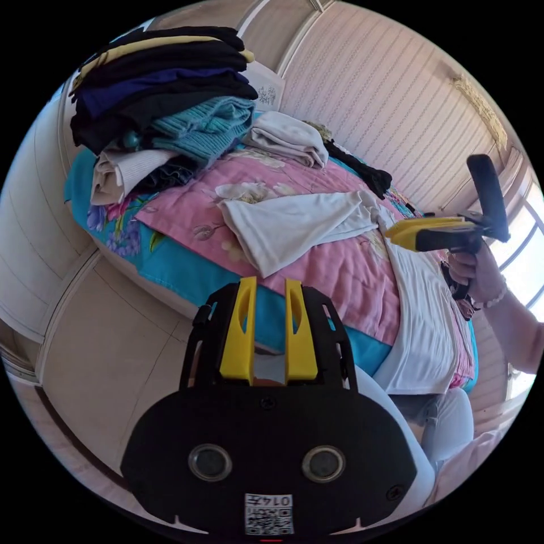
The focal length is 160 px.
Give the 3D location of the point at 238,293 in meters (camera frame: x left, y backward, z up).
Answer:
(0.024, -0.102, -0.010)

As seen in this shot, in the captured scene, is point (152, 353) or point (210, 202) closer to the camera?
point (210, 202)

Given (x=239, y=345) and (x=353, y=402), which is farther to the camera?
(x=239, y=345)

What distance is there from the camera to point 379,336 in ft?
0.930

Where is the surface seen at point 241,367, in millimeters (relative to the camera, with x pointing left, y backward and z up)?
(15, -62, -39)

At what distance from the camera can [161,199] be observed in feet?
0.779

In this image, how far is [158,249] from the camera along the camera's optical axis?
239mm

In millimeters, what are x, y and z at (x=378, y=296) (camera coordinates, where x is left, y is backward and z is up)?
(-224, -302, -40)

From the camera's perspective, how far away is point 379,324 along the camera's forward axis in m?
0.287

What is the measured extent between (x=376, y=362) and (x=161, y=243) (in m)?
0.508

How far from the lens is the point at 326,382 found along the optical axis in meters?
0.057

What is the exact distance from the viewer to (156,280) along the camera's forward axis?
251 mm

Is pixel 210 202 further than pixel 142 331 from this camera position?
No

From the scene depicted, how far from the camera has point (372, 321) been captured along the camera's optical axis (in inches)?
11.11

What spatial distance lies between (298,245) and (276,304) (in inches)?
4.44

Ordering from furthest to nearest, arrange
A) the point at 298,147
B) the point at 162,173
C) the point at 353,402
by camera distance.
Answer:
1. the point at 298,147
2. the point at 162,173
3. the point at 353,402

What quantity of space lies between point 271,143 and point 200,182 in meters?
0.400

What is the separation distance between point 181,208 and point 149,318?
73.8cm

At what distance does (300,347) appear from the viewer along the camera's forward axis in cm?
7.2

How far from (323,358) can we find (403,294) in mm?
391

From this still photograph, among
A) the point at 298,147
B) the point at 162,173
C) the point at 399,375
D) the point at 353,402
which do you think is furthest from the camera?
the point at 298,147

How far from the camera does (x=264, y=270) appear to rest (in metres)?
0.249
